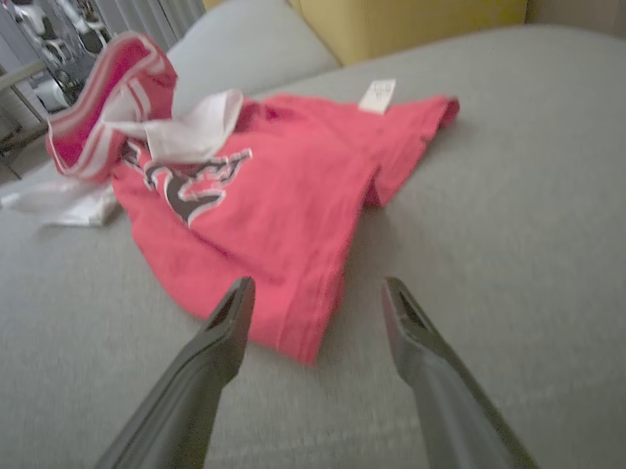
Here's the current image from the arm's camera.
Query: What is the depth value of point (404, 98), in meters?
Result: 0.320 m
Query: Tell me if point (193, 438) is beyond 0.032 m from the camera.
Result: yes
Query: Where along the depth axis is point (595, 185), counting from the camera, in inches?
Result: 7.6 in
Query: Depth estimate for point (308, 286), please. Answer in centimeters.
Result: 16.1 cm
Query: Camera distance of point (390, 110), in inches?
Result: 11.0 in
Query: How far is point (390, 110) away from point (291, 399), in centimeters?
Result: 23.6 cm
